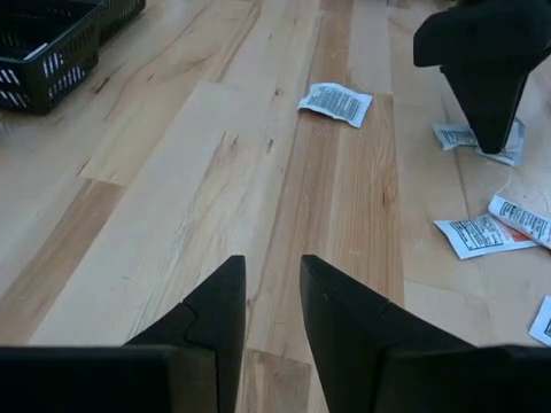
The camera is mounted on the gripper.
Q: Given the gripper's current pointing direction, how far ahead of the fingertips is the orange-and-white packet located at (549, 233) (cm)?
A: 11.5
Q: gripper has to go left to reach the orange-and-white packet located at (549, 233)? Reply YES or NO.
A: NO.
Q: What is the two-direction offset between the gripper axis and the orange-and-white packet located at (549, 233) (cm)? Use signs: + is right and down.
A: [18.2, 3.7]
